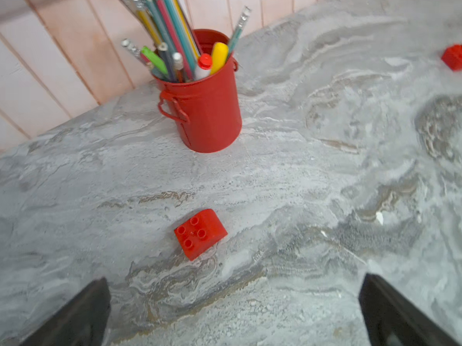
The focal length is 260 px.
What forward advance puts the fingertips level with the small red lego brick at (201, 232) in millimeters?
=> 140
Is the small red lego brick at (201, 232) right of the gripper or left of it?
=> left
